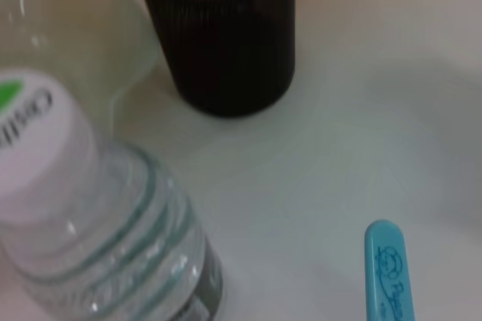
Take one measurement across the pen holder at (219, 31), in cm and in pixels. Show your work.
Real size ≈ 7.6 cm
Edge pixels: (153, 26), (294, 26)
Size in the image = 294 - 153 = 141 px
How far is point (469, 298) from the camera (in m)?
0.265
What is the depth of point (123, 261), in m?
0.152
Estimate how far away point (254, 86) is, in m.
0.299
